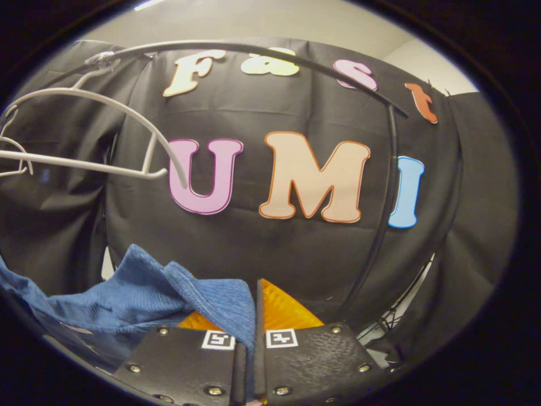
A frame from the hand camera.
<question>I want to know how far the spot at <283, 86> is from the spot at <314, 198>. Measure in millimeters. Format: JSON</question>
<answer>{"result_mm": 479}</answer>
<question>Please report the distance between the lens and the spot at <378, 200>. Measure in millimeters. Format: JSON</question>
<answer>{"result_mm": 565}</answer>
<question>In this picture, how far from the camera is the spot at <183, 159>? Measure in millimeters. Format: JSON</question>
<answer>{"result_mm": 576}</answer>
